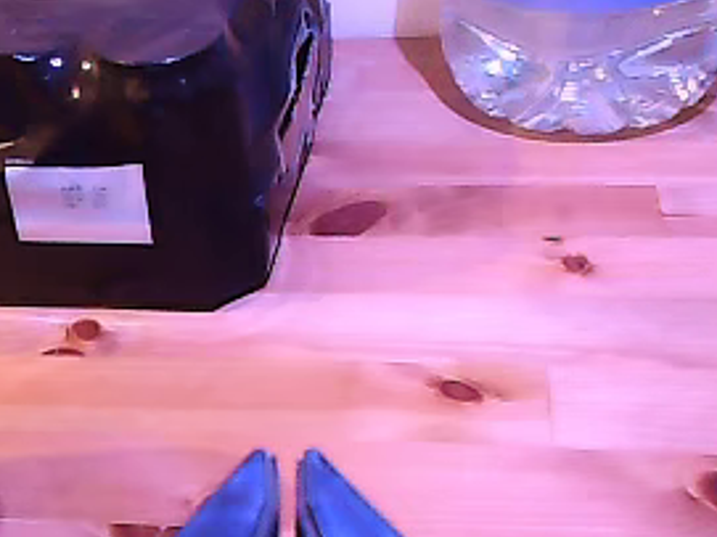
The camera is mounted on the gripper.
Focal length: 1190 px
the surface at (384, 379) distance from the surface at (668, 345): 4.4 inches.
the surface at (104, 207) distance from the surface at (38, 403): 3.4 inches.
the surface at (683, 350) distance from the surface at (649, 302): 1.3 inches.
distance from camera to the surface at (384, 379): 18.8 inches.
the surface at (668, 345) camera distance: 19.1 inches.
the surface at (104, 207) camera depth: 19.5 inches.
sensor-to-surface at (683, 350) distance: 19.1 inches.
